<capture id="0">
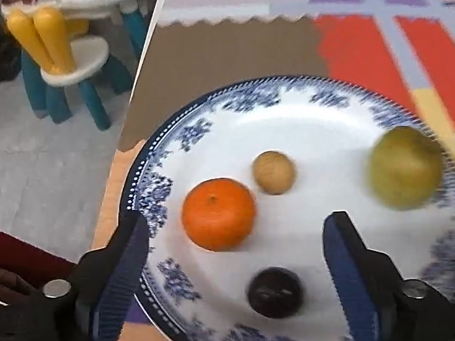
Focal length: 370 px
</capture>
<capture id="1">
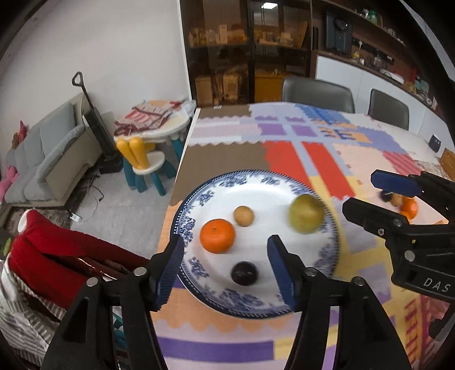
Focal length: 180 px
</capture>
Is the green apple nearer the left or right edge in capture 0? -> right
